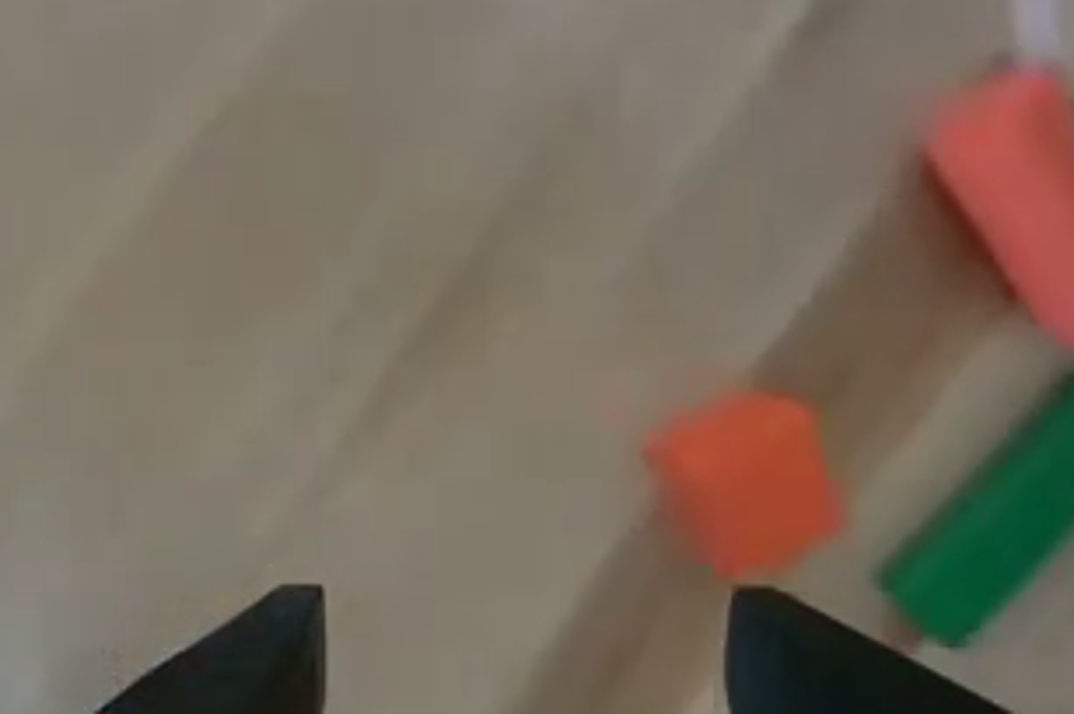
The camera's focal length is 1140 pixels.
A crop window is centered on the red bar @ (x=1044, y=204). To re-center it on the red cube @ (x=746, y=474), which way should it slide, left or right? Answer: Left
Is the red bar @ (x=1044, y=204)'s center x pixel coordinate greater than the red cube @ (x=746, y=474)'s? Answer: Yes
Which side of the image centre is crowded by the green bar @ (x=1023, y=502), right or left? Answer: Right
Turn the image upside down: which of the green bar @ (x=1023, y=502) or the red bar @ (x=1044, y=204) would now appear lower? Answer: The red bar
